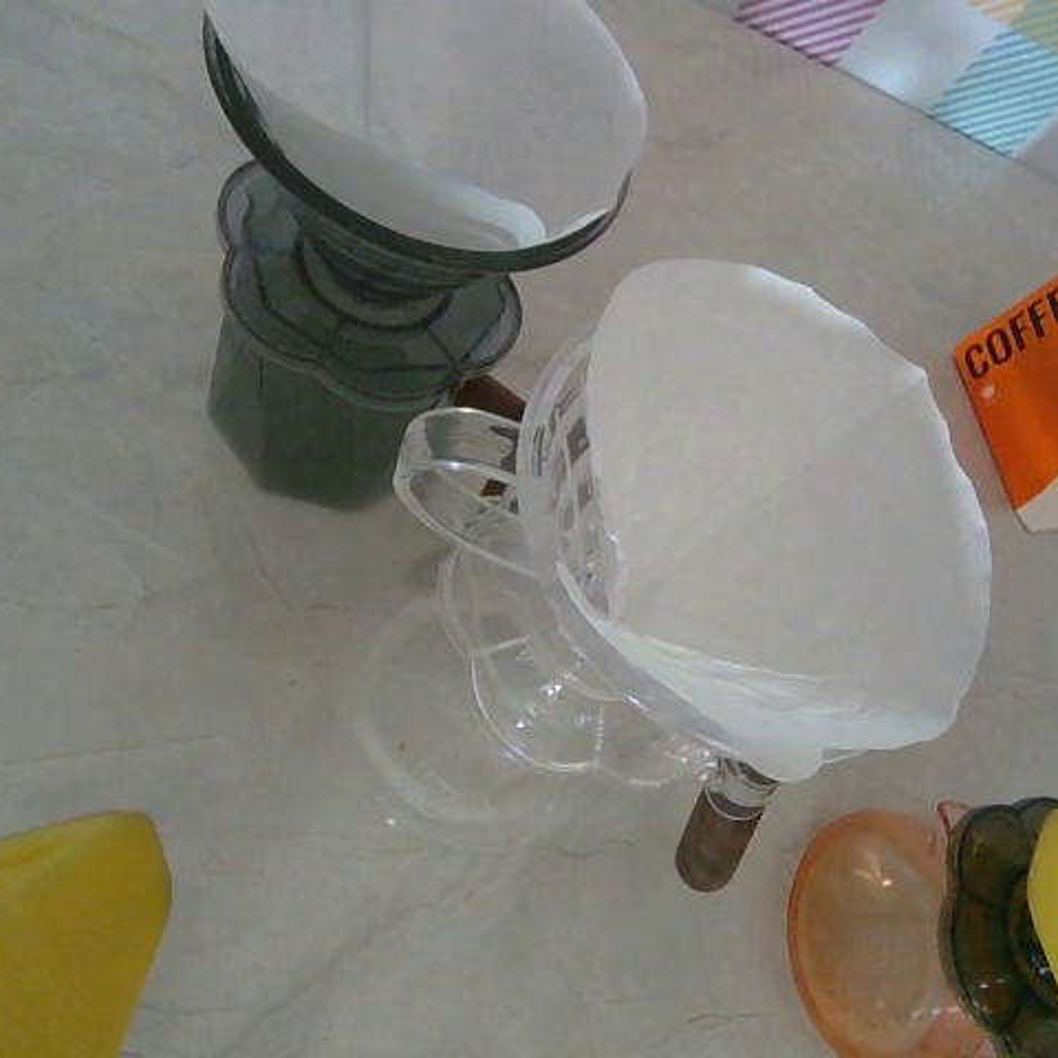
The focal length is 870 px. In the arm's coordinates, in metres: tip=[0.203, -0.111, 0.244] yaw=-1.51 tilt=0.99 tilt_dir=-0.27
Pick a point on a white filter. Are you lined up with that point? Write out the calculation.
White filter: pixel (796, 527)
Where the gripper would land if it went straight down: (279, 925)
Gap right in the image ~ 0.072 m
Gap up in the image ~ 0.075 m
Image right, in the arm's axes = (cos(yaw), sin(yaw)) = (cos(-1.51), sin(-1.51)) = (0.061, -0.998)
Image up, in the arm's axes = (-sin(yaw), cos(yaw)) = (0.998, 0.061)
Move = gap right * image right + gap up * image up = 0.072 * (0.061, -0.998) + 0.075 * (0.998, 0.061) = (0.079, -0.067) m
New position = tip + move = (0.203, -0.111) + (0.079, -0.067) = (0.282, -0.178) m
Length of the move = sqrt(0.079**2 + (-0.067)**2) = 0.104 m
Lined up (within 0.02 m)? 0.104 >= 0.02, so no
